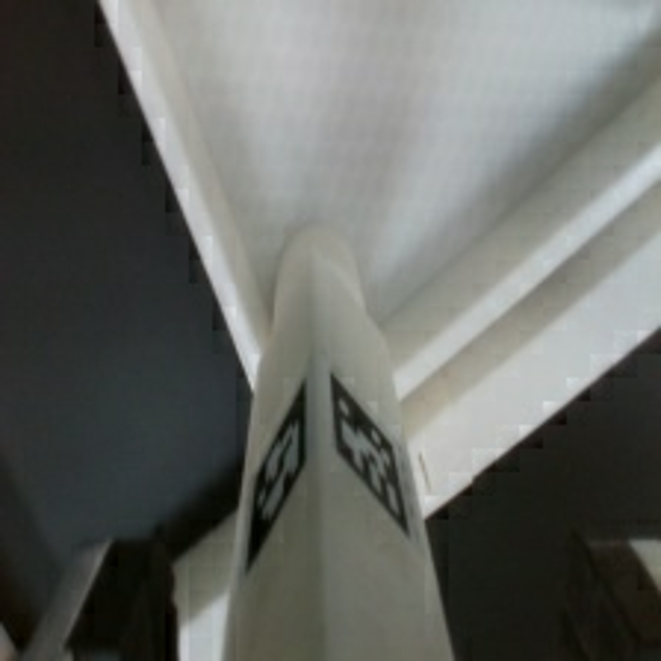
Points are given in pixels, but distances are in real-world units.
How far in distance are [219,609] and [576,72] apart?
17.7cm

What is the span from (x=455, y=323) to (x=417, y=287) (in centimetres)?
2.0

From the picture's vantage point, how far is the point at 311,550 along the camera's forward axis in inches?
2.92

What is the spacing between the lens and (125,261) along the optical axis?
17.8 cm

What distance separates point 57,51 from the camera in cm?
16.0

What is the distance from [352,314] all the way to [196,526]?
0.121 meters

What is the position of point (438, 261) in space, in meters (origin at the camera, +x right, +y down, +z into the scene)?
(0.041, -0.014, 0.185)

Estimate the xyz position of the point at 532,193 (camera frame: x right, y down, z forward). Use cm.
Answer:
(7.7, -2.9, 18.2)

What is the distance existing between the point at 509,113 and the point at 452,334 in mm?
51

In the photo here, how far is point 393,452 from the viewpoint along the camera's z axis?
11.1cm

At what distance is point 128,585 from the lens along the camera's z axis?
0.075 metres

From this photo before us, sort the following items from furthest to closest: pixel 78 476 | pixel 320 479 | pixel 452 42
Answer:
pixel 78 476 > pixel 452 42 > pixel 320 479

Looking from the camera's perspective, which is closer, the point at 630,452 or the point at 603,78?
the point at 603,78

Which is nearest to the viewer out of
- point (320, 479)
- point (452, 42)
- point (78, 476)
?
point (320, 479)

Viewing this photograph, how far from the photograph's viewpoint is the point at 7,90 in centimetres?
16.2

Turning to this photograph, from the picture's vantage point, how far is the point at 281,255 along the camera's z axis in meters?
0.180

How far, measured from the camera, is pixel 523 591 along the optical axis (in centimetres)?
22.8

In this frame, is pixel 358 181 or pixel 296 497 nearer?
pixel 296 497

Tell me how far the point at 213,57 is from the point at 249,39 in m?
0.013

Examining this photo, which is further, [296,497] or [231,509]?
[231,509]

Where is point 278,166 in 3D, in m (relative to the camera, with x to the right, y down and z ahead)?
(-0.021, -0.033, 0.173)

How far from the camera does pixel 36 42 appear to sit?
15.9cm

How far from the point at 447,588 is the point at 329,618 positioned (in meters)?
0.174
